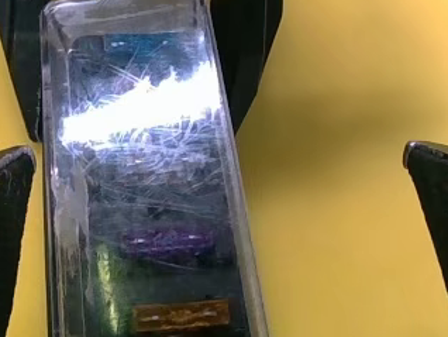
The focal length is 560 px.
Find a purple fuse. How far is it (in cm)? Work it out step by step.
Location: (166, 243)
Edges: (121, 243), (214, 243)
Size in pixels = 214 − 121 = 93 px
Real size ≈ 1.9 cm
Depth = focal length × real size / size in pixels = 560 × 1.9 / 93 = 11.4 cm
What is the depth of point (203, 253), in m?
0.113
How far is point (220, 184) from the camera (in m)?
0.119
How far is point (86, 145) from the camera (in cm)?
12.0
